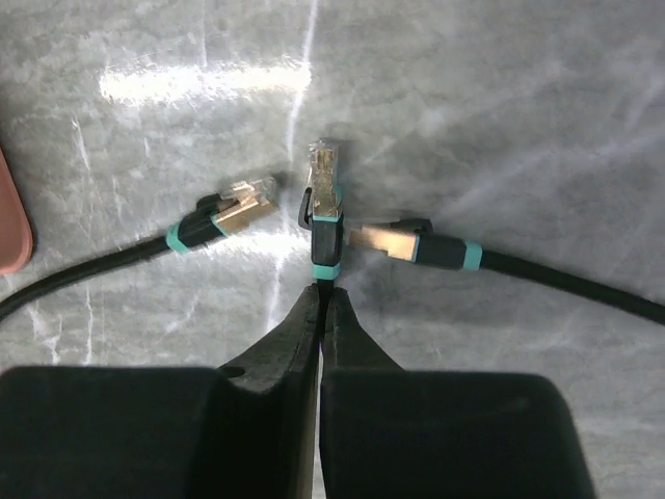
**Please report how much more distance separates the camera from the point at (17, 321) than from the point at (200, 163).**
0.042 m.

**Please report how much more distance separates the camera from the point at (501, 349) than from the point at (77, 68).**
0.022 m.

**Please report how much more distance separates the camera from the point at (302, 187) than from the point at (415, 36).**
0.022 m.

